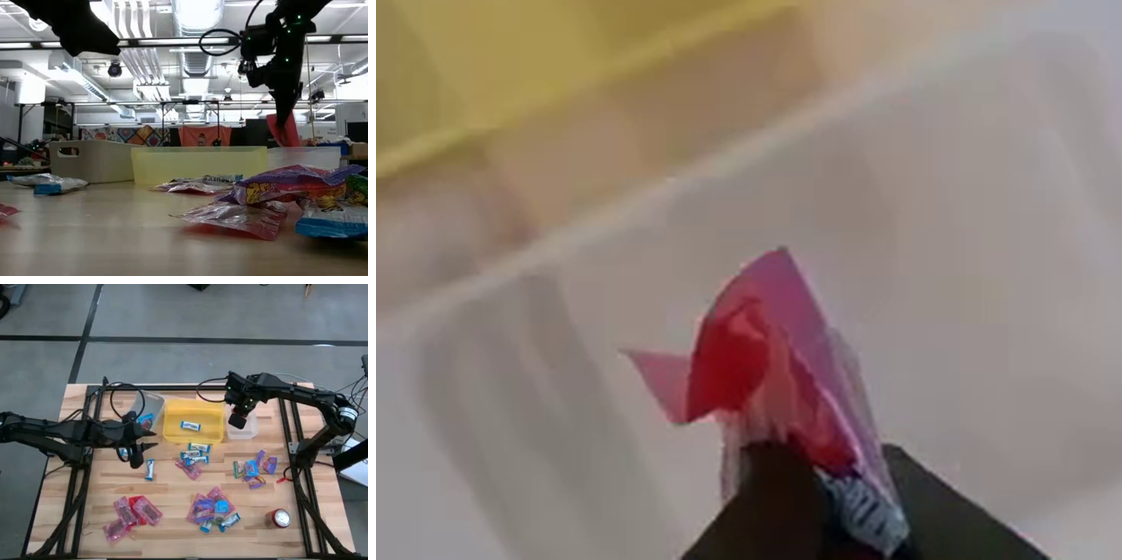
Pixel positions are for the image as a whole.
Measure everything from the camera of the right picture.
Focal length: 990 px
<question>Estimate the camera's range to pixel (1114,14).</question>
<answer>Looks like 22.6 cm.</answer>
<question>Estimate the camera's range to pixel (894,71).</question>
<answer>Looks like 22.4 cm.</answer>
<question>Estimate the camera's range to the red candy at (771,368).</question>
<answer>Looks like 10.7 cm.</answer>
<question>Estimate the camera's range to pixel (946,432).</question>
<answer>Looks like 23.4 cm.</answer>
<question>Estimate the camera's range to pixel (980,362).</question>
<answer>Looks like 23.3 cm.</answer>
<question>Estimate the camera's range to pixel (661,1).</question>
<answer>Looks like 21.7 cm.</answer>
